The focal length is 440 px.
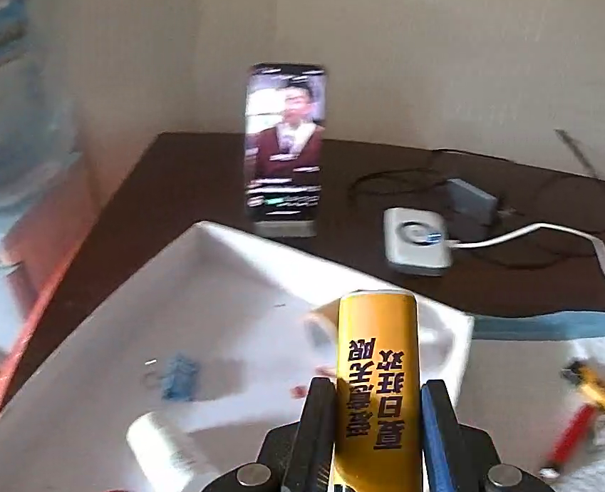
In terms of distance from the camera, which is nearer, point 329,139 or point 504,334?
point 504,334

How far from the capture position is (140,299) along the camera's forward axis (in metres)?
0.34

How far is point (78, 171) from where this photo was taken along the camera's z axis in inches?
26.98

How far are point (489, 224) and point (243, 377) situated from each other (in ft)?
1.14

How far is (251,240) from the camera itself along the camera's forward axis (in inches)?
14.96

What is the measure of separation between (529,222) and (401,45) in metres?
0.32

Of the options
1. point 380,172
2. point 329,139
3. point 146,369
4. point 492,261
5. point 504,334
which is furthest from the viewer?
point 329,139

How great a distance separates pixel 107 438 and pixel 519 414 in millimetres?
302

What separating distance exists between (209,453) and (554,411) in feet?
0.86

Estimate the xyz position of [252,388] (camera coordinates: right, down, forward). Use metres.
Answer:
(-0.038, 0.101, 0.303)

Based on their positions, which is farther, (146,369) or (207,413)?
(146,369)

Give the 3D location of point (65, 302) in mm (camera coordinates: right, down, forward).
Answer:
(-223, 46, 365)

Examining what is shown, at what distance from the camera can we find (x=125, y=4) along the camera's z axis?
0.58m

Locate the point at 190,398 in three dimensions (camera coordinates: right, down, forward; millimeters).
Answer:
(-82, 105, 293)

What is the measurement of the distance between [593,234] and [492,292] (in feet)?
0.80

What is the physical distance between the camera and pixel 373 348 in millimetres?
118

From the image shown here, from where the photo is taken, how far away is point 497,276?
0.42 meters

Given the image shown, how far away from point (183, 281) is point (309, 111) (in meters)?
0.21

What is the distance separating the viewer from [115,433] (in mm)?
265

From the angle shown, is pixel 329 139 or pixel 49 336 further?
pixel 329 139

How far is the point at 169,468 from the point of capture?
0.22 metres

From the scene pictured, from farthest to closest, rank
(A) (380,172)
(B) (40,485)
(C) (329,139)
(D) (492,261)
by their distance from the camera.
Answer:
1. (C) (329,139)
2. (A) (380,172)
3. (D) (492,261)
4. (B) (40,485)

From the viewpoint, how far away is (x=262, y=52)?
624mm
